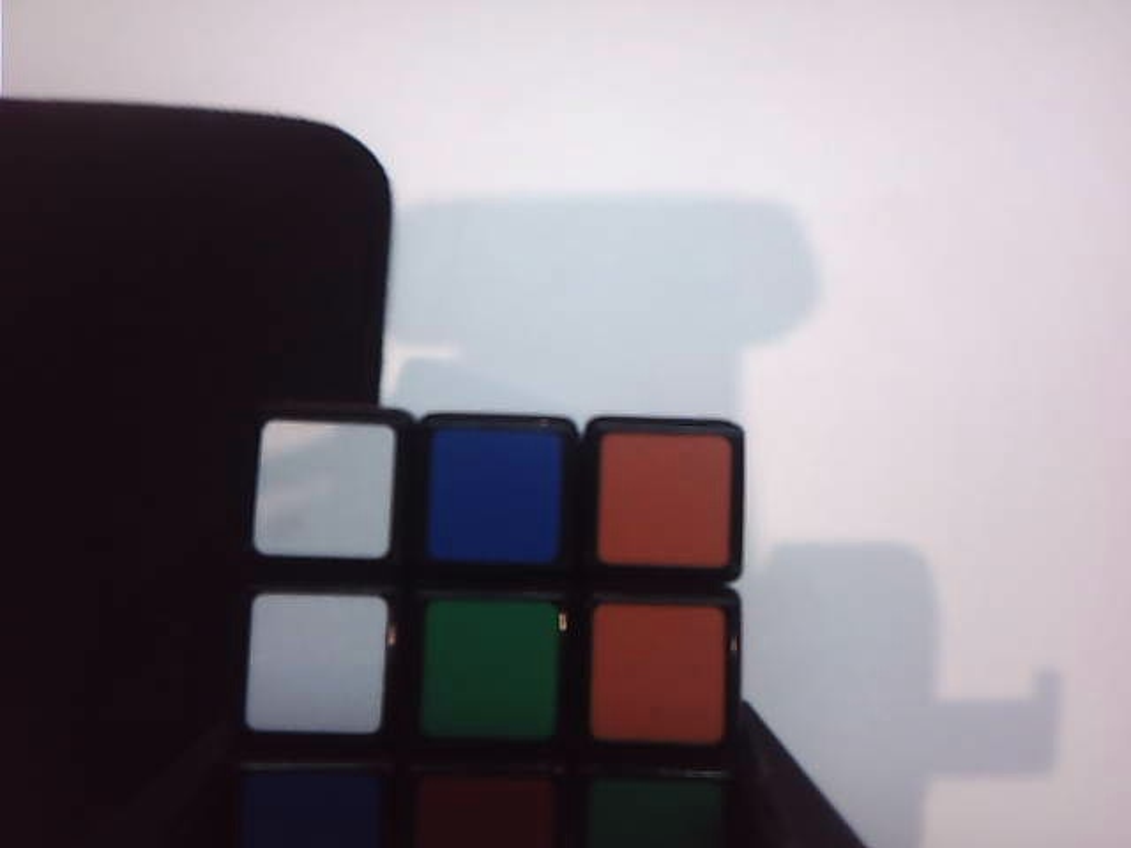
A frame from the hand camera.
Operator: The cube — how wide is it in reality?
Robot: That'd be about 1.6 centimetres.
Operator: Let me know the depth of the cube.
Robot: It's about 9.5 centimetres away.
